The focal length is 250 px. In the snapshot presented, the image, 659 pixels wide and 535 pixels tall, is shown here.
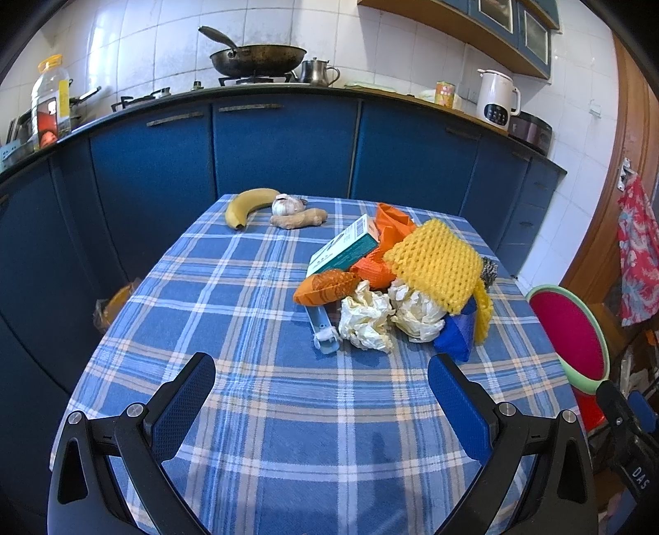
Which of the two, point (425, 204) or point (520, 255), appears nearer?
point (425, 204)

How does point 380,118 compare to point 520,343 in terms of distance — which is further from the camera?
point 380,118

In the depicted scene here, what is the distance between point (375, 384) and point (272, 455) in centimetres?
10.2

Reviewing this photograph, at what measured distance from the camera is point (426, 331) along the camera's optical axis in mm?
219

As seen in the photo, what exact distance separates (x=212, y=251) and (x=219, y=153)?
0.372 m

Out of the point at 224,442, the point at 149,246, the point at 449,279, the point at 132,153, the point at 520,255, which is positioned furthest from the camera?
the point at 520,255

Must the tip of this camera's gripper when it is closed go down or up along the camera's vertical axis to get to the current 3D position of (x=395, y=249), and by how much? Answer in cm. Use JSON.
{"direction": "up", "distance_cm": 6.4}

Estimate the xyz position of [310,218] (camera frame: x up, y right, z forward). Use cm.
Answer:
(9.9, -2.1, 39.4)

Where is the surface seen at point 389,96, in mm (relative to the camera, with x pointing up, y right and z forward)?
(494, 175, 528)

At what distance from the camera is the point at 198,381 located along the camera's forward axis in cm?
8.9

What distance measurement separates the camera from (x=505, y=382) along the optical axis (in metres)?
0.198

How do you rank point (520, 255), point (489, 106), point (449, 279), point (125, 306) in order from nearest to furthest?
1. point (449, 279)
2. point (125, 306)
3. point (489, 106)
4. point (520, 255)

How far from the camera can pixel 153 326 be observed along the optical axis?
22.1 cm

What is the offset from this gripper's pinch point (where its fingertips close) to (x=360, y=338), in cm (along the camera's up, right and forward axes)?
(-1.4, 3.1, 7.8)

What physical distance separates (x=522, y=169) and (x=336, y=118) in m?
0.860

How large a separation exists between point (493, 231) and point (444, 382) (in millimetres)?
1179

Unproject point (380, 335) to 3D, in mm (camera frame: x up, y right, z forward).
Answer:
(-44, 46, 198)

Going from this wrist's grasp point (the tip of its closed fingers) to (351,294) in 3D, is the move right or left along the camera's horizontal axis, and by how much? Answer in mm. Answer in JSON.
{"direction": "right", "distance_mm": 25}

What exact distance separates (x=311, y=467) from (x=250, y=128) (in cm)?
66.2

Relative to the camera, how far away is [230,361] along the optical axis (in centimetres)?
20.5

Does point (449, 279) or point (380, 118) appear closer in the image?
point (449, 279)

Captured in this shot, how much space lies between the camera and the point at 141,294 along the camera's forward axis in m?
0.252

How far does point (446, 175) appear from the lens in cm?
73.7

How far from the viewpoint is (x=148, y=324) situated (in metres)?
0.221

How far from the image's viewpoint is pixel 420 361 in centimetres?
22.0

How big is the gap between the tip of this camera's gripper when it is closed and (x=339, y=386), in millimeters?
85

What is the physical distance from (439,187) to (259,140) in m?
0.596
